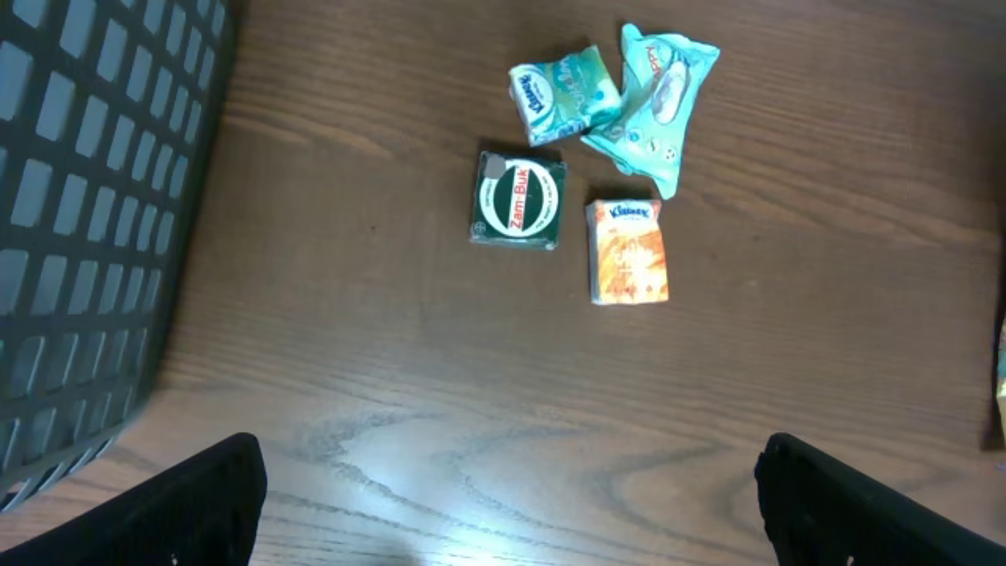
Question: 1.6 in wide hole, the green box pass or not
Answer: no

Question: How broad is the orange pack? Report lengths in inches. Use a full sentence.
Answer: The span of the orange pack from edge to edge is 2.1 in.

